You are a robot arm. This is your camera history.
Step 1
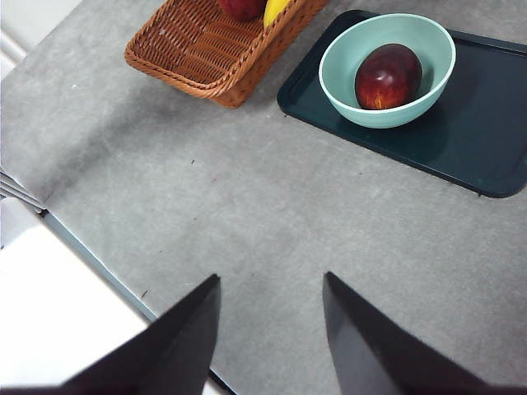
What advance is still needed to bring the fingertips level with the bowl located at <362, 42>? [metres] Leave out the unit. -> 0.311
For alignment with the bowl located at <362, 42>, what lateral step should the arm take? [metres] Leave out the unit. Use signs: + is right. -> 0.095
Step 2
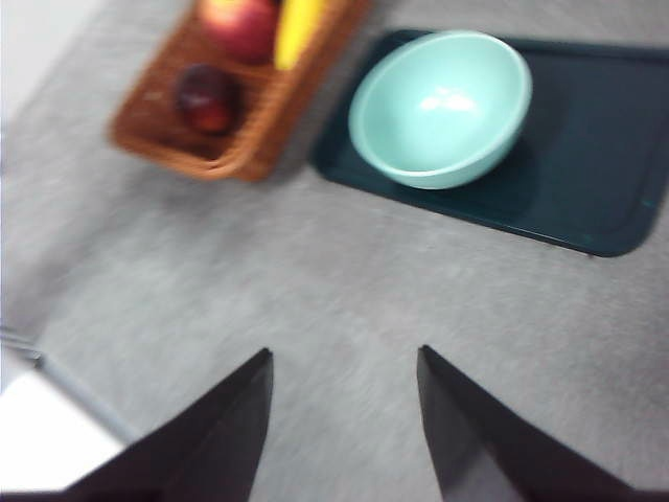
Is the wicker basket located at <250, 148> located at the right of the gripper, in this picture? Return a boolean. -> False
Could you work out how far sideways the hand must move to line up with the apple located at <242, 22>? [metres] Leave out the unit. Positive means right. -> -0.096
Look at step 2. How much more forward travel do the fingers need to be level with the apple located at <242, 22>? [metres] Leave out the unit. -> 0.394
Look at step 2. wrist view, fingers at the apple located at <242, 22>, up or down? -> up
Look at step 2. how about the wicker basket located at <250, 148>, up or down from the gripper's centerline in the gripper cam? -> up
